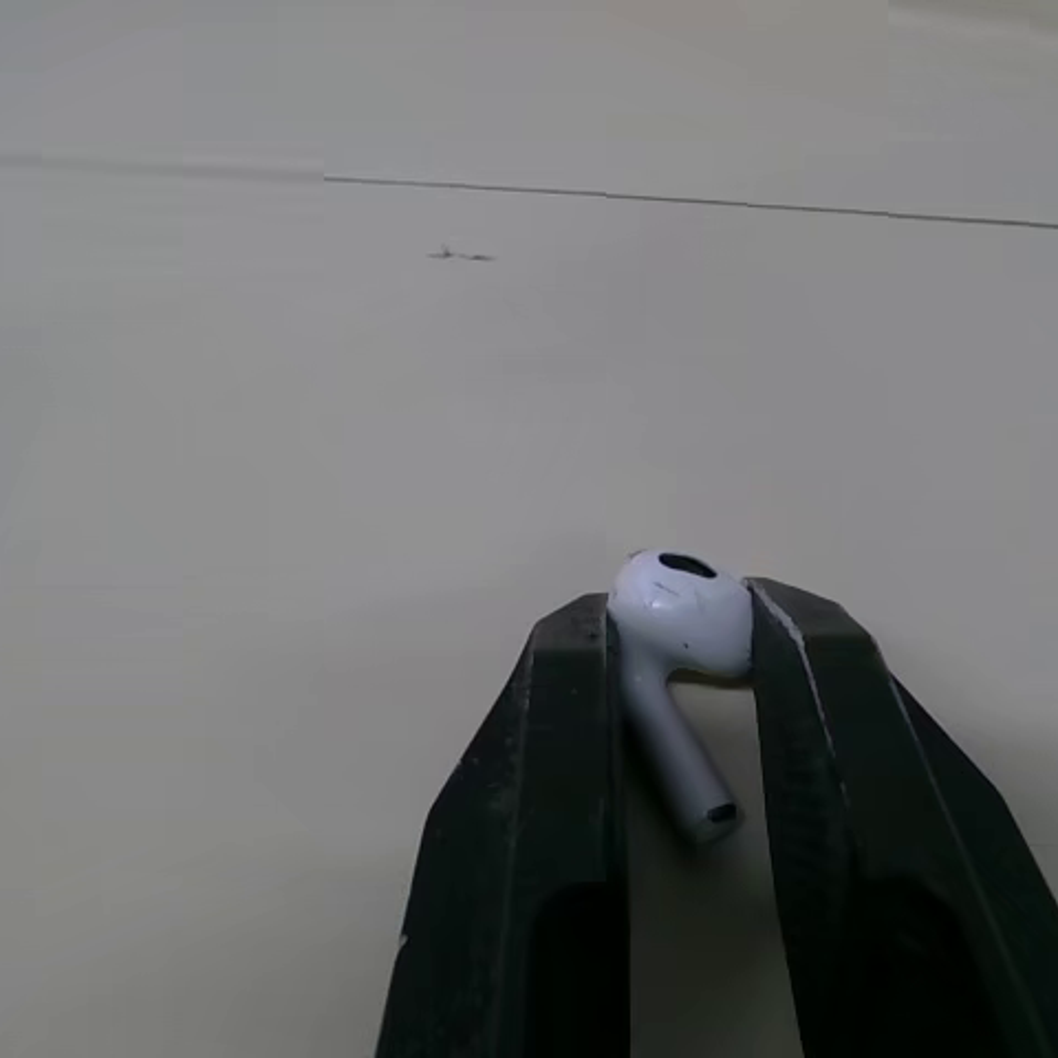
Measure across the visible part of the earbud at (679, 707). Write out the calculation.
Actual size ≈ 3.0 cm
Edge pixels: (679, 554), (679, 829)
Apparent size = 829 - 554 = 275 px
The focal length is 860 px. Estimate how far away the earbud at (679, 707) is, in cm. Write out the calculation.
Depth = focal length * actual size / apparent size = 860 * 3.0 / 275 = 9.4 cm
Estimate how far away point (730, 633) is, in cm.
9.4
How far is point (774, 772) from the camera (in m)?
0.082
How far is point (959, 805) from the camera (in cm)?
6.4
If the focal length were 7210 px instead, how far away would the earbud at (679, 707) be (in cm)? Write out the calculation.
Depth = focal length * actual size / apparent size = 7210 * 3.0 / 275 = 78.7 cm
